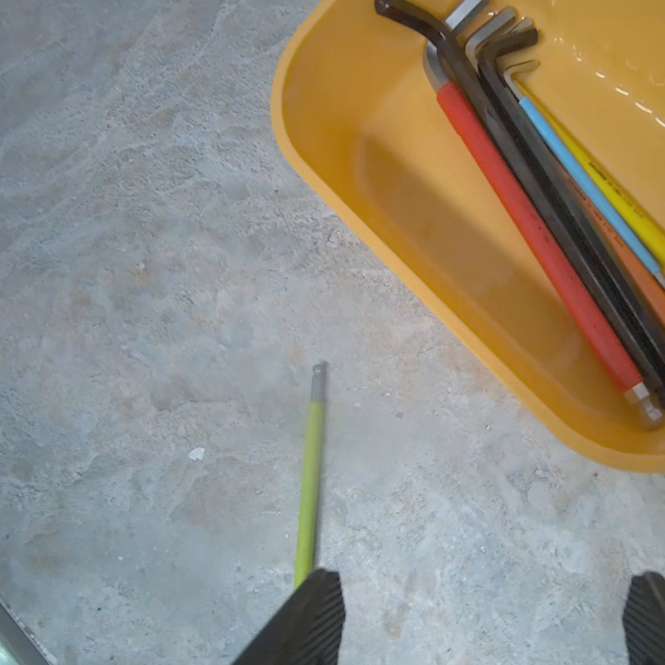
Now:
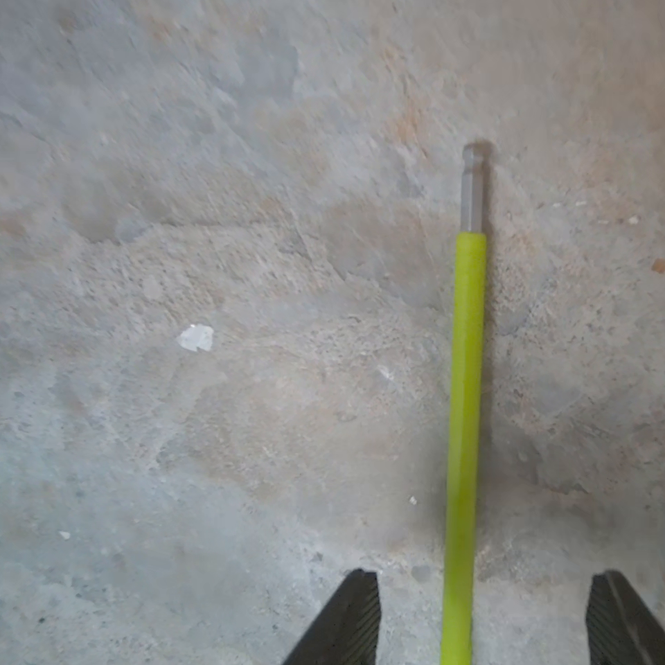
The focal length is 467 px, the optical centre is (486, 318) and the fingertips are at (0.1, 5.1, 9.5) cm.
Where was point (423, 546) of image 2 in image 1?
[289, 561]
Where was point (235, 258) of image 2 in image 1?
[218, 416]
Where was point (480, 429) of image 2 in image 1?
[319, 497]
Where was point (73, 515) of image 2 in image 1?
[126, 547]
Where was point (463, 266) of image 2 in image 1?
[312, 416]
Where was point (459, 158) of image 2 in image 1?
[315, 369]
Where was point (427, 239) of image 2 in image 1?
[300, 405]
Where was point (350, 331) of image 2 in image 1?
[264, 448]
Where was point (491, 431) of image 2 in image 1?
[324, 498]
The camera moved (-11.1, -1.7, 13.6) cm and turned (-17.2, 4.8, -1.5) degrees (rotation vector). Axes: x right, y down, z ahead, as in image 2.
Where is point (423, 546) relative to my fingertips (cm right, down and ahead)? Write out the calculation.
Same point in image 1: (289, 561)
Lens distortion: small
Without the rotation = (289, 561) rotated by (17.2, -4.8, 1.5) degrees = (259, 403)
Disparity in x = 259 - 423 = -164 px
Pixels from centre = 259 - 486 = -227 px
Depth = (focal length * move right - pixels from centre * move ahead) / disparity = (467 * (-11.1) - (-227) * 13.6) / (-164) = (-5183.7 - (-3087.2)) / (-164) = -2096.5 / (-164) = 12.8 cm
Right of the camera ~ -1.7 cm
Down from the camera ~ 5.8 cm
Offset = (right, down, depth) - fingertips = (-1.7, 5.8, 12.8) - (0.1, 5.1, 9.5) = (-1.8, 0.7, 3.3) cm
Between the fingers? no
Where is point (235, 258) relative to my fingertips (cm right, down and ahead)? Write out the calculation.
Same point in image 1: (218, 416)
Lens distortion: small
Without the rotation = (218, 416) rotated by (17.2, -4.8, 1.5) degrees = (167, 268)
Disparity in x = 167 - 235 = -68 px
Pixels from centre = 167 - 486 = -319 px
Depth = (focal length * move right - pixels from centre * move ahead) / disparity = (467 * (-11.1) - (-319) * 13.6) / (-68) = (-5183.7 - (-4338.4)) / (-68) = -845.3 / (-68) = 12.4 cm
Right of the camera = (x - centre x) * depth / focal length = (235 - 486) * 12.4 / 467 = -6.7 cm
Down from the camera = (y - centre y) * depth / focal length = (258 - 318) * 12.4 / 467 = -1.6 cm
Offset = (right, down, depth) - fingertips = (-6.7, -1.6, 12.4) - (0.1, 5.1, 9.5) = (-6.8, -6.7, 2.9) cm
Between the fingers? no
